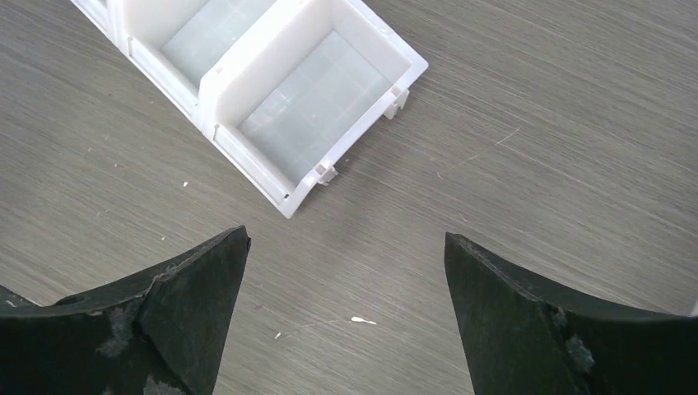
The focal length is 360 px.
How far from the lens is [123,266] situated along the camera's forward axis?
0.38 metres

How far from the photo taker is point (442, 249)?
362 mm

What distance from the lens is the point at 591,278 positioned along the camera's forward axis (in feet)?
1.16

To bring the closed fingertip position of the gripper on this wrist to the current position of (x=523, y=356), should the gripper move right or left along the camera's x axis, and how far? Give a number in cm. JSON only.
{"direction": "right", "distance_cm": 4.3}

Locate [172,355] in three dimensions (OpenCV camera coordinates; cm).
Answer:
(-4.5, 4.0, 8.9)

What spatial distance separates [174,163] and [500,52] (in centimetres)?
36.1

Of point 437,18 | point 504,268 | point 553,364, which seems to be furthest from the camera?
point 437,18

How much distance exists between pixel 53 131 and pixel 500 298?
1.567ft

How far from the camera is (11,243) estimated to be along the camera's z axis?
384mm

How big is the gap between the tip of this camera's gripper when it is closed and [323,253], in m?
0.22

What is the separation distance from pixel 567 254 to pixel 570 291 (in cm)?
31.9

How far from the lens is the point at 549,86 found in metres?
0.36

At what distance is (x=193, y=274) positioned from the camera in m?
0.10

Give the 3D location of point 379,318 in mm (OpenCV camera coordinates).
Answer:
(29, 122, 363)

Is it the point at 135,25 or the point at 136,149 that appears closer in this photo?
the point at 135,25

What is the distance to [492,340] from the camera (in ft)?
0.33

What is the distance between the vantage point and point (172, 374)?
8.9cm

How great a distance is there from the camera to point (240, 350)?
1.210 feet

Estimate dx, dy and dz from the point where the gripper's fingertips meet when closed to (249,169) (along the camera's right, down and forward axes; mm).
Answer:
(-93, -44, 187)

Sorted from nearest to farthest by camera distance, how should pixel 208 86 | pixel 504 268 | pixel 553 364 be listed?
pixel 553 364 < pixel 504 268 < pixel 208 86

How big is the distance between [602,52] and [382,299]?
339 mm

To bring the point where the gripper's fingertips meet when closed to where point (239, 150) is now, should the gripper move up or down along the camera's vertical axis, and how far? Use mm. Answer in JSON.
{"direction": "up", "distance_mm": 62}

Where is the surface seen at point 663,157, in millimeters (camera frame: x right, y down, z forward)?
(315, -42, 355)

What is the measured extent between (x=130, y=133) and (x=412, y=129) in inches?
11.89

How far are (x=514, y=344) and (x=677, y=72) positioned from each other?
0.43 metres

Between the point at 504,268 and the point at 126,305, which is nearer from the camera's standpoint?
the point at 126,305

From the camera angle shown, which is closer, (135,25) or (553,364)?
(553,364)
